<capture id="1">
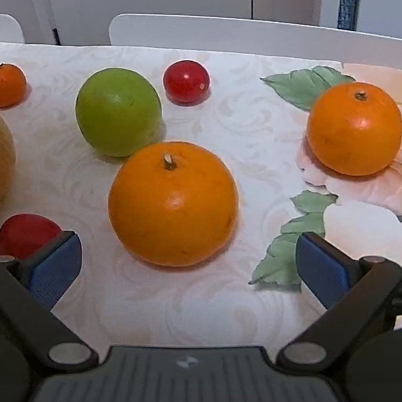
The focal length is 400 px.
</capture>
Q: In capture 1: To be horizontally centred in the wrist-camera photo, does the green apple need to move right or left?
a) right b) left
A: a
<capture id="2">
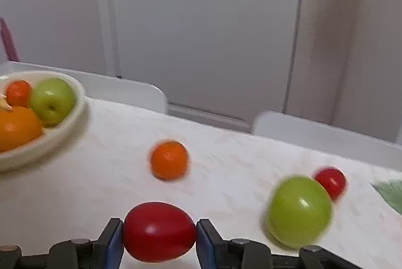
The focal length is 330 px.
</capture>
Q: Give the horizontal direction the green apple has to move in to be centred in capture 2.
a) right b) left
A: b
